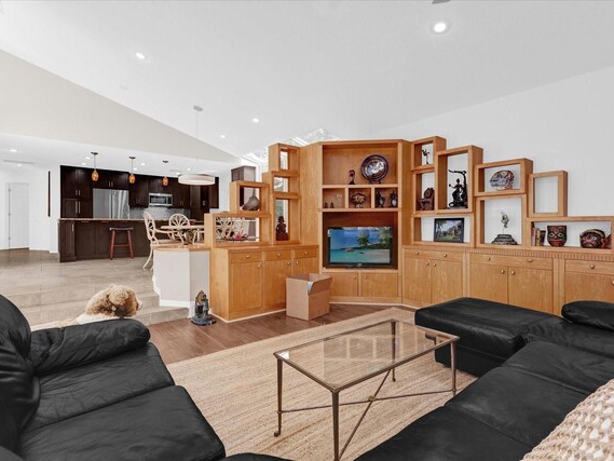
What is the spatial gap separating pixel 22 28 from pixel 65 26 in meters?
1.08

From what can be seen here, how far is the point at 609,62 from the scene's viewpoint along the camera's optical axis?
324cm

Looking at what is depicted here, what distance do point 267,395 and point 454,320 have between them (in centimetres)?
148

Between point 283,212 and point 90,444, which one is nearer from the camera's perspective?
point 90,444

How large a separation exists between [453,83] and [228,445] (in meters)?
4.22

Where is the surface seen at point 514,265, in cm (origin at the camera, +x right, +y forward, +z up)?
(227, 364, -38)

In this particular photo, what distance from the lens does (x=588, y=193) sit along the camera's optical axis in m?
3.43

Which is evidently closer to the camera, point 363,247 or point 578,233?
point 578,233

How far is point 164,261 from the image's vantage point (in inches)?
163

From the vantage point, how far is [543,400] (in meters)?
1.36

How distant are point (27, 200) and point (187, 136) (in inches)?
258

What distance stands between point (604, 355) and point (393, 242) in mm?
3014

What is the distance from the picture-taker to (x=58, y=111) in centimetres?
605

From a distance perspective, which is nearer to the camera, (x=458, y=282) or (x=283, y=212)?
(x=458, y=282)

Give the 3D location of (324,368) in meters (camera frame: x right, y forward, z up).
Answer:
(0.09, 1.79, -0.76)

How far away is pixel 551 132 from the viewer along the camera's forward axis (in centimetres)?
367

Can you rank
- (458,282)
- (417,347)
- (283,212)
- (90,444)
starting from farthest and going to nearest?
(283,212)
(458,282)
(417,347)
(90,444)

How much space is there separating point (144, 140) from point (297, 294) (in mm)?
5275

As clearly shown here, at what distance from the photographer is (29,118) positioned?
5741 mm

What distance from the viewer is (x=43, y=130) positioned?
586 cm

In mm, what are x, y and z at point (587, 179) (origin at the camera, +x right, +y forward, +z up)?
(2894, 3439, 524)

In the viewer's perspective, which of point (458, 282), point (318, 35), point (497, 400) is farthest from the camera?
point (458, 282)

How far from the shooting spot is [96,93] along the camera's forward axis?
643 centimetres
